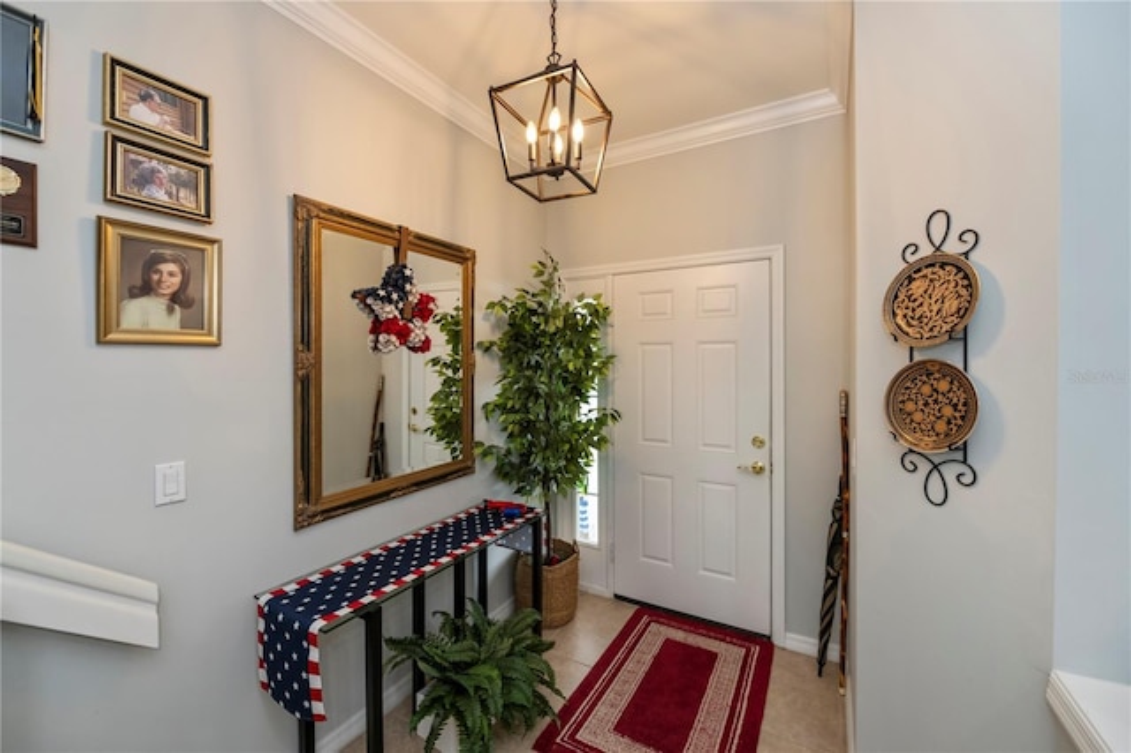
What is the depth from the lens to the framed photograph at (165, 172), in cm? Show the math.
Edge pixels: (104, 165), (211, 190)
Actual size across the view: about 30.6 cm
Size in pixels = sqrt((211 - 104)^2 + (190 - 165)^2) = 110 px
Focal length: about 470 px
Distance from the camera = focal length * actual size / size in pixels = 470 * 30.6 / 110 = 130.7 cm
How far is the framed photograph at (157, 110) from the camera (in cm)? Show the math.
Edge pixels: (103, 87), (211, 123)
Actual size across the view: about 31.6 cm
Size in pixels = sqrt((211 - 103)^2 + (123 - 87)^2) = 114 px
Distance from the camera = focal length * actual size / size in pixels = 470 * 31.6 / 114 = 130.3 cm
